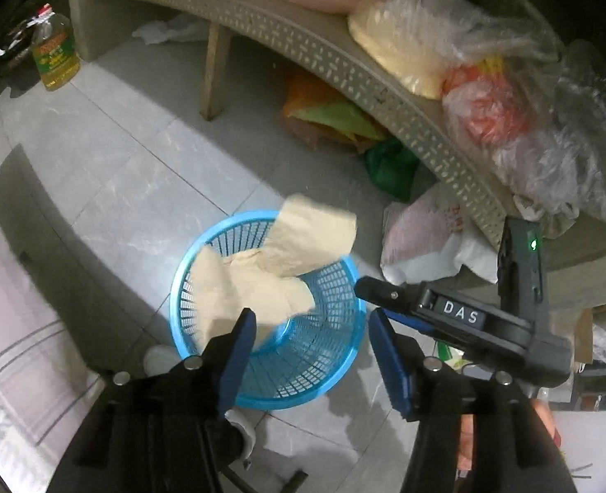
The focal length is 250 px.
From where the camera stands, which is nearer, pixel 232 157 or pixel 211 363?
pixel 211 363

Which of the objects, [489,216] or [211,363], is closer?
[211,363]

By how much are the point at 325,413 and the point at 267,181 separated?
0.56 m

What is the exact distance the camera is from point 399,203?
66.6cm

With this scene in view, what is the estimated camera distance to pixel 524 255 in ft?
0.41

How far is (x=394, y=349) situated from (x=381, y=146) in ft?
1.97

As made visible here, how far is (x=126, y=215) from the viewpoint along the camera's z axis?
0.46 metres

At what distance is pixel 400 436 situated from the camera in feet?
1.78

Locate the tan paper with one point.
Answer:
(267, 273)

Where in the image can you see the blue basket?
(309,385)

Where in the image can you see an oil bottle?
(53, 54)

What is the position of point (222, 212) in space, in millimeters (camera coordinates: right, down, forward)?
(-176, -75, 532)

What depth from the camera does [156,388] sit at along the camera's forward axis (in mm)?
65

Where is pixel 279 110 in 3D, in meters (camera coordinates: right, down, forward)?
(-0.067, -0.384, 0.643)

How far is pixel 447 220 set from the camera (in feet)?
1.59

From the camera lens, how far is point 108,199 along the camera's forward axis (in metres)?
0.45

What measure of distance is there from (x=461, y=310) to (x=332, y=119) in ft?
1.70

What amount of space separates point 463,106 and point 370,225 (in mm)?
442

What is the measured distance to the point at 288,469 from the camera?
43.2 centimetres

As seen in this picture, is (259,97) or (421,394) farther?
(259,97)
